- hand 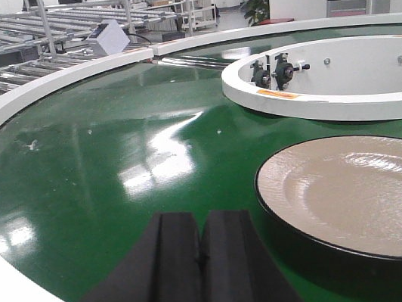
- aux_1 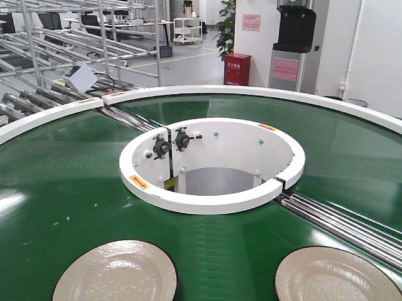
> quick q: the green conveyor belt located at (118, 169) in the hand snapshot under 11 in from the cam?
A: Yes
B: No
B: No
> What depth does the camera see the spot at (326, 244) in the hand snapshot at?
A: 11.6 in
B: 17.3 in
A: 11.6 in
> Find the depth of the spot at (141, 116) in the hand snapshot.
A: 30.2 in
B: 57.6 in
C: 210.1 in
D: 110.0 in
A: 30.2 in
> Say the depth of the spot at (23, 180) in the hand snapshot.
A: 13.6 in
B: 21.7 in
B: 21.7 in
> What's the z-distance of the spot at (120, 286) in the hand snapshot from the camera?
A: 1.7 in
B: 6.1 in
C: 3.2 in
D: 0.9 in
C: 3.2 in
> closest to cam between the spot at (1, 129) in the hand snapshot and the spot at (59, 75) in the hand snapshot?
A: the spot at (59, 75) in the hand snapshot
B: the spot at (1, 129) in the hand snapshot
B: the spot at (1, 129) in the hand snapshot
